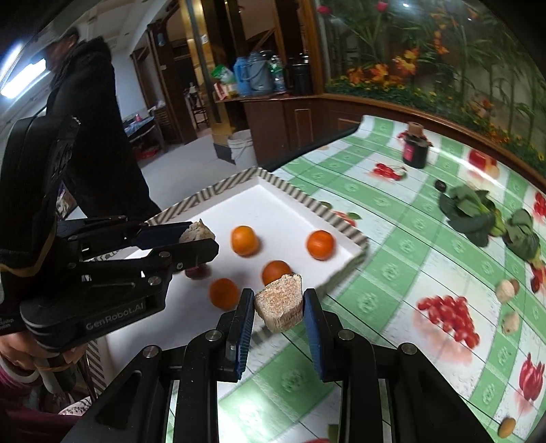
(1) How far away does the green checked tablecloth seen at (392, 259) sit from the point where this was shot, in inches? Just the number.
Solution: 8.6
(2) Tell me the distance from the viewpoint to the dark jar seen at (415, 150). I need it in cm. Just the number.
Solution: 32.4
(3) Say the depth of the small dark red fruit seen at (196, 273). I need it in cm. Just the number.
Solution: 23.1
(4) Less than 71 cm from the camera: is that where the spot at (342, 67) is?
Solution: No
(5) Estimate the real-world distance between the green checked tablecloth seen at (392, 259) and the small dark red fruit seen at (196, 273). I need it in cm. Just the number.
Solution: 23.0
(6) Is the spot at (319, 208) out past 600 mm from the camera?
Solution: No
